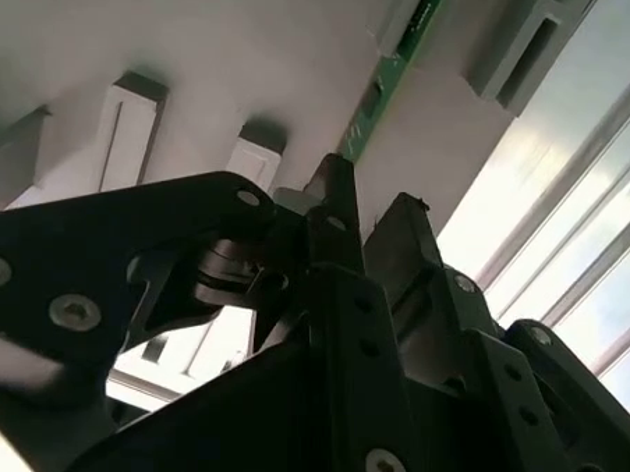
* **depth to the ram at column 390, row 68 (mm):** 181
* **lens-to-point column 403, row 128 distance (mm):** 204
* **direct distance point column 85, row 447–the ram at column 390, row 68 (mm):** 149
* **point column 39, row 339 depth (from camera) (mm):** 67
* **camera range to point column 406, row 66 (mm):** 169
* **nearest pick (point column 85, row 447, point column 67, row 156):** point column 85, row 447
